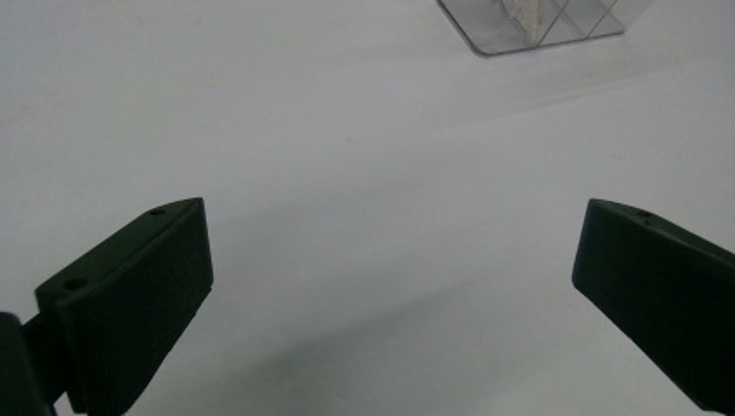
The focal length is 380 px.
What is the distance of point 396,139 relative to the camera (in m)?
0.18

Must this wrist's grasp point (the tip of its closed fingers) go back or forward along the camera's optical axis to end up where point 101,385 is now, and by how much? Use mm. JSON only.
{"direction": "back", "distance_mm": 53}

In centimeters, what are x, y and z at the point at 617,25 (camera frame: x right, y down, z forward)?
(17.0, -12.5, 25.4)

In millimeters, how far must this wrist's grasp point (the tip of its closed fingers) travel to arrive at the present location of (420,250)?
45

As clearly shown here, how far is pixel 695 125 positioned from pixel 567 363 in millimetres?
183

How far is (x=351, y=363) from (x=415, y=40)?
0.579ft

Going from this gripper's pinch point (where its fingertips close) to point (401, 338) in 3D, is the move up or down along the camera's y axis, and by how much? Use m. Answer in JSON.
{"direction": "down", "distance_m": 0.045}

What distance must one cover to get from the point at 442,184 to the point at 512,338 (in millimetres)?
70

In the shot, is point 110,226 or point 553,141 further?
point 553,141

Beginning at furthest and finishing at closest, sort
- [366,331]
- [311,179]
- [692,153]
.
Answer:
[692,153] > [311,179] > [366,331]

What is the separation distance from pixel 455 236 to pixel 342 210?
0.159ft

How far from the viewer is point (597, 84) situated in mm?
227

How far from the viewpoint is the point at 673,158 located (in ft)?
0.68

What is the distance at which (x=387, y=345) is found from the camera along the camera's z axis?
0.13 m

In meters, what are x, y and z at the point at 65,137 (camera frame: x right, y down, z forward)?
(-0.121, -0.028, 0.149)

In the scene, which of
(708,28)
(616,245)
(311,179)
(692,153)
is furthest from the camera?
(708,28)

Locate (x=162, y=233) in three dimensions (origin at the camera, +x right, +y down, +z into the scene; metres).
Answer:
(-0.040, 0.005, 0.073)

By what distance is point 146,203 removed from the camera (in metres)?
0.14

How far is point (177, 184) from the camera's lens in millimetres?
148

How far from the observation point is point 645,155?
0.668ft

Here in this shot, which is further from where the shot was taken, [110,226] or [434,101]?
[434,101]

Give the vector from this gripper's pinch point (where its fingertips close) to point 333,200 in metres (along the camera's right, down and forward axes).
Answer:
(-0.024, -0.005, 0.045)

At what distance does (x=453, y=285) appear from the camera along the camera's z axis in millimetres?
148

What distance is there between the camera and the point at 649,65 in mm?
247

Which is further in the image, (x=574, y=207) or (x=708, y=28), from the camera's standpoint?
(x=708, y=28)

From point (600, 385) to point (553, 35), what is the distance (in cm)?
19.7

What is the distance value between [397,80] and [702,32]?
257 mm
